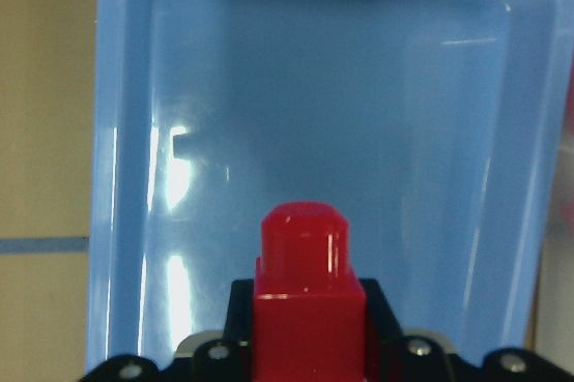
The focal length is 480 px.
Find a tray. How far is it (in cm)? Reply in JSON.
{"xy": [347, 92], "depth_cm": 31.0}
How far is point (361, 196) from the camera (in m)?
0.32
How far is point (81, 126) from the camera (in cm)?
29.3
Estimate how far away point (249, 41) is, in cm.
29.9
